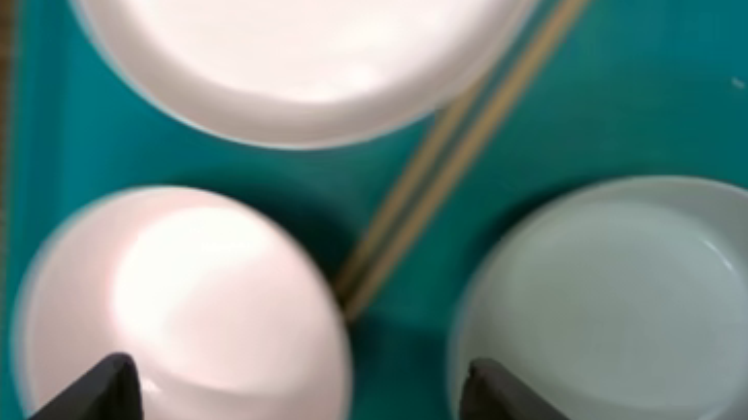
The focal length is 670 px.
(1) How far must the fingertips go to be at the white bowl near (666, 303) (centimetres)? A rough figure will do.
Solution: 19
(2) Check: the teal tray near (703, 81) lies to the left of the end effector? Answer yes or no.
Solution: No.
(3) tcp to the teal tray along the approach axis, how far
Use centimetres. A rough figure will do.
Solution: 15
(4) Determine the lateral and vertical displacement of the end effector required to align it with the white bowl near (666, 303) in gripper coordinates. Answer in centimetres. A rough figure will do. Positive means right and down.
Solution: 13, 8
